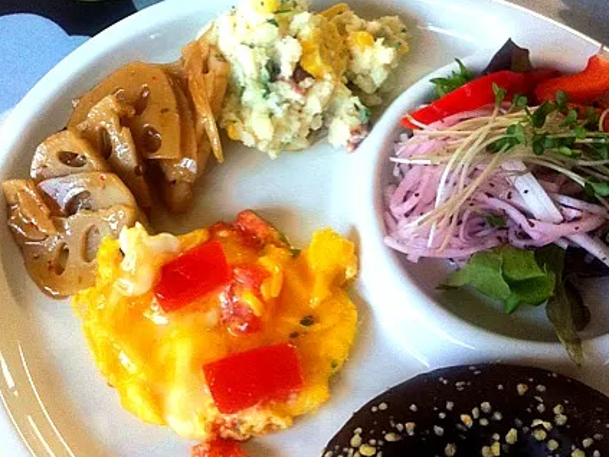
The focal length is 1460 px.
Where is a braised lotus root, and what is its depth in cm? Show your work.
Location: (115, 165)
Endpoints: (26, 265), (219, 55)
Apparent span = √((219 − 26)² + (265 − 55)²) = 285 px
Actual span ≈ 8.6 cm
Depth = focal length × actual span / apparent span = 1460 × 8.6 / 285 = 44.1 cm
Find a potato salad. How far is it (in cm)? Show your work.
Location: (303, 71)
Endpoints: (229, 80), (399, 61)
Apparent span = √((399 − 229)² + (80 − 61)²) = 171 px
Actual span ≈ 5.3 cm
Depth = focal length × actual span / apparent span = 1460 × 5.3 / 171 = 45.3 cm
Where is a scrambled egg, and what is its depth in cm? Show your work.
Location: (218, 323)
Endpoints: (88, 340), (353, 306)
Apparent span = √((353 − 88)² + (340 − 306)²) = 267 px
Actual span ≈ 7.6 cm
Depth = focal length × actual span / apparent span = 1460 × 7.6 / 267 = 41.6 cm
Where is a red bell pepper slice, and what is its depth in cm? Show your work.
Location: (475, 95)
Endpoints: (402, 121), (549, 69)
Apparent span = √((549 − 402)² + (121 − 69)²) = 156 px
Actual span ≈ 4.7 cm
Depth = focal length × actual span / apparent span = 1460 × 4.7 / 156 = 44.0 cm
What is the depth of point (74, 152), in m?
0.441
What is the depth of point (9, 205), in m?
0.442
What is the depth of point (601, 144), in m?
0.425
